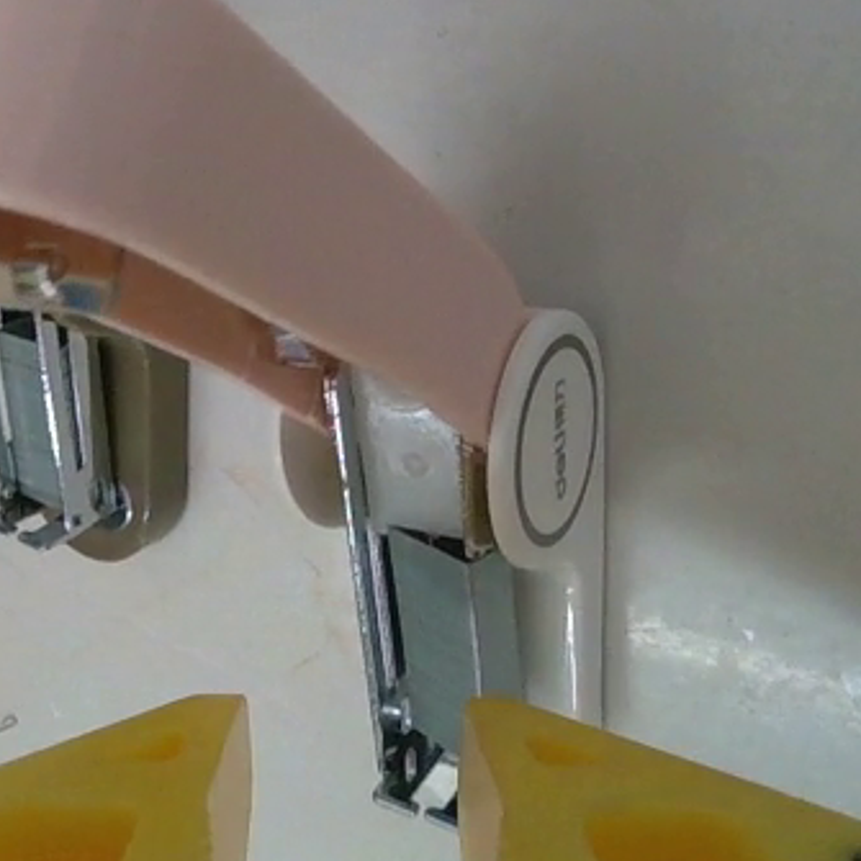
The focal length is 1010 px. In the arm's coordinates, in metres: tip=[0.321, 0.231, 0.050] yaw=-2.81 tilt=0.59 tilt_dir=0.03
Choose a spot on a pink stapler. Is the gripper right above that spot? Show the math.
Pink stapler: at (199, 150)
Spot straight below the gripper: (445, 653)
Offset right in the picture: about 0.002 m
Offset up in the picture: about 0.055 m
Picture right, in the arm's axes = (cos(yaw), sin(yaw)) = (cos(-2.81), sin(-2.81)) = (-0.946, -0.326)
Picture up, in the arm's axes = (-sin(yaw), cos(yaw)) = (0.326, -0.946)
Move = offset right * picture right + offset up * picture up = 0.002 * (-0.946, -0.326) + 0.055 * (0.326, -0.946) = (0.016, -0.053) m
Goal = tip + move = (0.321, 0.231) + (0.016, -0.053) = (0.337, 0.178) m
Length of the move = sqrt(0.016^2 + (-0.053)^2) = 0.055 m
Lined up (within 0.02 m)? 0.055 >= 0.02, so no
